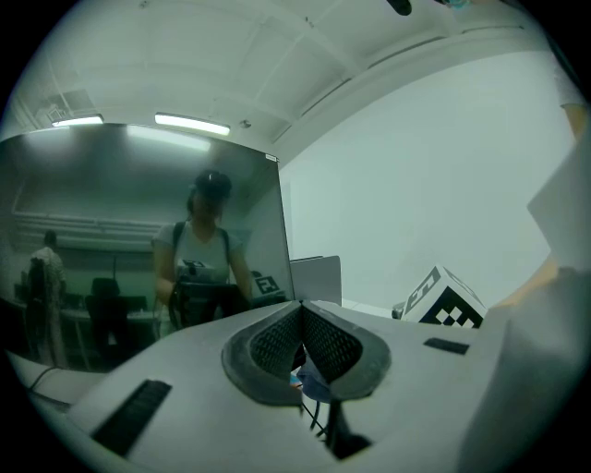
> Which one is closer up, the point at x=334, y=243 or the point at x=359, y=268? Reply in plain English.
Going with the point at x=359, y=268.
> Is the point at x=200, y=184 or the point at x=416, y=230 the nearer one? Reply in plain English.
The point at x=200, y=184 is nearer.
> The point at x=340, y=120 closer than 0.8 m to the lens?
No.
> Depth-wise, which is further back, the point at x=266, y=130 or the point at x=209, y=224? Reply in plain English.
That would be the point at x=266, y=130.
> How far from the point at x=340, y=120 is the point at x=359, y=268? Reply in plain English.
Looks like 2.09 m.
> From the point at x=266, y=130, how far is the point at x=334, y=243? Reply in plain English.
Around 3.05 m, point to point.
